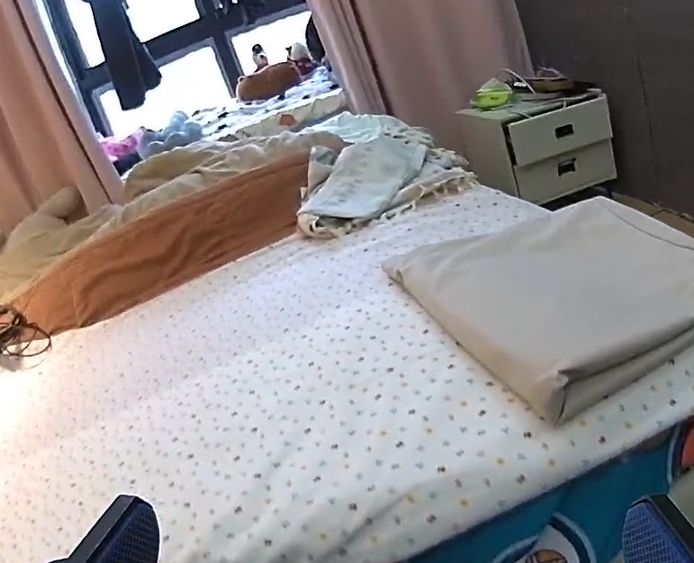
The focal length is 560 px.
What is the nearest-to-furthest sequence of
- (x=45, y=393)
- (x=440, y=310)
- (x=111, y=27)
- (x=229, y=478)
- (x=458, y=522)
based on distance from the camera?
1. (x=458, y=522)
2. (x=229, y=478)
3. (x=440, y=310)
4. (x=45, y=393)
5. (x=111, y=27)

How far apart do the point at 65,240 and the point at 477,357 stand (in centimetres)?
152.4

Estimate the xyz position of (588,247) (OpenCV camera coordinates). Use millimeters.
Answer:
(315, -50, 680)

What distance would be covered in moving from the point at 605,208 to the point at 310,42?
2126mm

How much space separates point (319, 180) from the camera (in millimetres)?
1343

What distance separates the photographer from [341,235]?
111.4 centimetres

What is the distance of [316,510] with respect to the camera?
0.473 m

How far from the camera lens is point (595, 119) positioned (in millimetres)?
1770

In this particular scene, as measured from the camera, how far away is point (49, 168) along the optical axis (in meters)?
1.950

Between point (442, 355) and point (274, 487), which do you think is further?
point (442, 355)

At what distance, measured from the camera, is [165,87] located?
2.834 metres

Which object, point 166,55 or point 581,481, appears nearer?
point 581,481

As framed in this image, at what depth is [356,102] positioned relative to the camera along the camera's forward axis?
6.608ft

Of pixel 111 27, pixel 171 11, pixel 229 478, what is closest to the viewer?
pixel 229 478

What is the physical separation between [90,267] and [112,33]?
148.6 centimetres

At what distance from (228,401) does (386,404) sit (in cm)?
22.7

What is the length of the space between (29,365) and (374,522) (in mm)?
1061

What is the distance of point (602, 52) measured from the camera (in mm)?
1692

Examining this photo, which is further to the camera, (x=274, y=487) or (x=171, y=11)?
(x=171, y=11)

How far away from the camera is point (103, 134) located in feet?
9.206

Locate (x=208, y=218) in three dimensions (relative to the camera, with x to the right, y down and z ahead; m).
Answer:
(-0.344, -0.161, 1.347)

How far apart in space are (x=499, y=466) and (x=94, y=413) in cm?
66.4

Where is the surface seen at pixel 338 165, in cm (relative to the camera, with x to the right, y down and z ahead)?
(-2.2, -28.1, 132.9)
